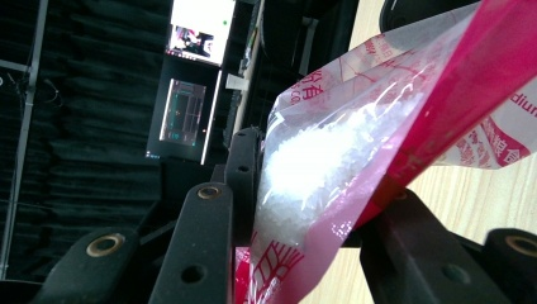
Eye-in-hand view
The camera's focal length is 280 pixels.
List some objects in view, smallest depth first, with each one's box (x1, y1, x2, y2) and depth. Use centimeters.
1. computer monitor: [166, 0, 236, 66], 160.7 cm
2. computer monitor: [146, 57, 222, 163], 162.9 cm

